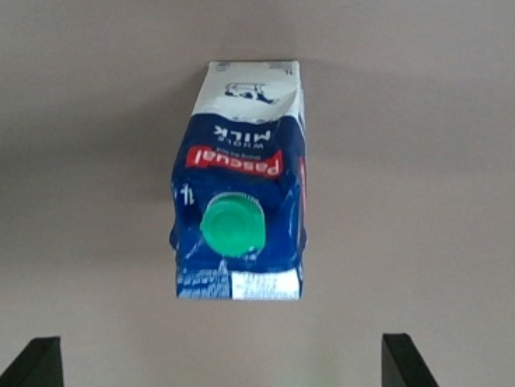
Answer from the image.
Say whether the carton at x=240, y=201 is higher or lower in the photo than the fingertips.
higher
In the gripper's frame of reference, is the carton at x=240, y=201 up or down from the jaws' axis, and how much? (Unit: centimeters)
2 cm up
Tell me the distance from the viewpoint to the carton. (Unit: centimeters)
approx. 28 cm
